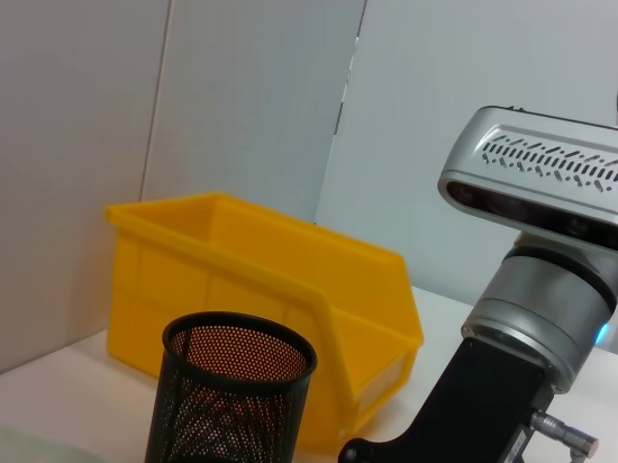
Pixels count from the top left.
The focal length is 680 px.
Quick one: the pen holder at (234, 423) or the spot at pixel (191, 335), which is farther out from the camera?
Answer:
the spot at pixel (191, 335)
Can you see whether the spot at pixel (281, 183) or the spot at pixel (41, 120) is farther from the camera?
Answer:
the spot at pixel (281, 183)
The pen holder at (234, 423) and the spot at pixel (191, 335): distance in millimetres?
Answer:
70 mm
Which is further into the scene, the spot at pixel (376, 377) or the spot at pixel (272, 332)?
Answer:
the spot at pixel (376, 377)
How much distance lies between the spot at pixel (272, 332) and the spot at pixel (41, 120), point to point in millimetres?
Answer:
206 mm
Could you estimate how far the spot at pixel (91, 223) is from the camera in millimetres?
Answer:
520 mm
